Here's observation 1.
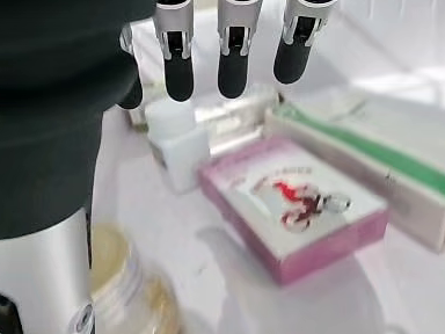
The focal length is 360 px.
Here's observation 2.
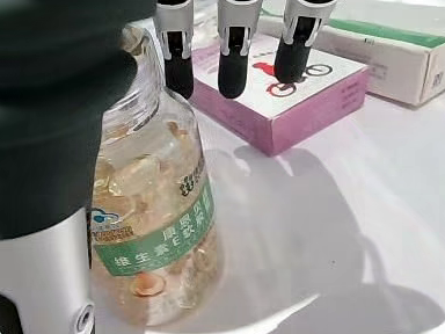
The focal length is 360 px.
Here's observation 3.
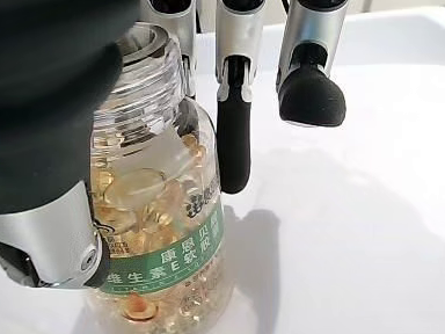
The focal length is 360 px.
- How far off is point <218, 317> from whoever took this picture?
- 13.2 cm
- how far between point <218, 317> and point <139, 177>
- 6.8 cm
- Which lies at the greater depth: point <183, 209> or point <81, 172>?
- point <183, 209>
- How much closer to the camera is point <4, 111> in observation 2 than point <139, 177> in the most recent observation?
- 4.9 cm
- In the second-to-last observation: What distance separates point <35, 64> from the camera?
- 4.6 cm
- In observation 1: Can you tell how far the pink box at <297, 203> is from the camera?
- 21.6 cm
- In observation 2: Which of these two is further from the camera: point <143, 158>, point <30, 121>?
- point <143, 158>
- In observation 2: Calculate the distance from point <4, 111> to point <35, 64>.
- 0.7 cm
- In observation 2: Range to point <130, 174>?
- 10.4 cm
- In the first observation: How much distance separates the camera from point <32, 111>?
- 4.8 cm
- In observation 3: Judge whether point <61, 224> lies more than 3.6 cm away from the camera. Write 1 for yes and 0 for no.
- 1
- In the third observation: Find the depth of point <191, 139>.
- 10.3 cm
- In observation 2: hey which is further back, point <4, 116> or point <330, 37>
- point <330, 37>
